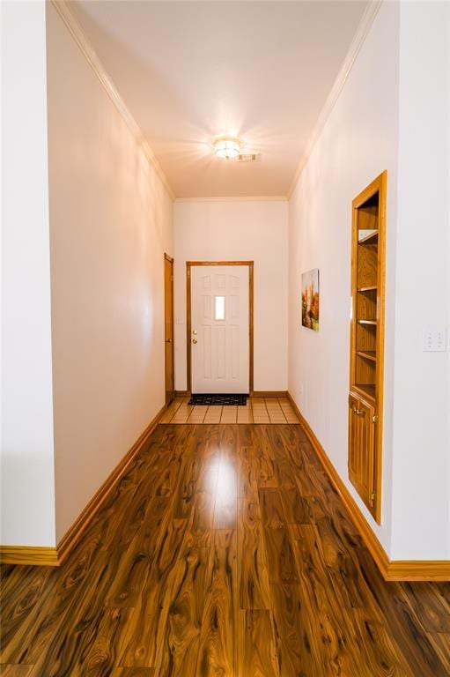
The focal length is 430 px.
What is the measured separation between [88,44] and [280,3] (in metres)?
1.16

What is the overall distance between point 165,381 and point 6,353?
3.39 m

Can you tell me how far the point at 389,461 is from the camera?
2.09 m

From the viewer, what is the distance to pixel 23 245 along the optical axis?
6.94 ft

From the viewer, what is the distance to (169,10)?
2.35 meters

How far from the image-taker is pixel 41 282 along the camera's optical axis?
84.0 inches

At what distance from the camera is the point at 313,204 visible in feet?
13.8

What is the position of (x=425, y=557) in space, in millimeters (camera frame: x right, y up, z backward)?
(970, -1057, -2084)

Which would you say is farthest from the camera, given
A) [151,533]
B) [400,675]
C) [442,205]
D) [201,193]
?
[201,193]

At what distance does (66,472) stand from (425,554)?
188 cm

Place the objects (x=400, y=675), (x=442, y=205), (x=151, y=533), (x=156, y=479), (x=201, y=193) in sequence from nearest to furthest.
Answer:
(x=400, y=675)
(x=442, y=205)
(x=151, y=533)
(x=156, y=479)
(x=201, y=193)

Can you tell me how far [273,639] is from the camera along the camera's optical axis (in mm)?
1708

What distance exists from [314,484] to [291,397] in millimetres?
2685

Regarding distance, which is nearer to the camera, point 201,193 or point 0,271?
point 0,271

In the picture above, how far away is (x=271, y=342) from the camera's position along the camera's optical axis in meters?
6.41

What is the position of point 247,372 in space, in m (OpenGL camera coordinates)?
(0.34, -0.51, -6.44)

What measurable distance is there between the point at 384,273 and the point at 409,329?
312 millimetres

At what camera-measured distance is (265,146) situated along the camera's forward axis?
4.29 metres

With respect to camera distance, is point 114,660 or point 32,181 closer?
point 114,660

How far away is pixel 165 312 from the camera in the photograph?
222 inches

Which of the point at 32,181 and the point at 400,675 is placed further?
the point at 32,181

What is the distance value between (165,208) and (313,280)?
8.23 feet

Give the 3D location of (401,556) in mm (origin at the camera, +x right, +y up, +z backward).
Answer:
(850, -1052, -2082)
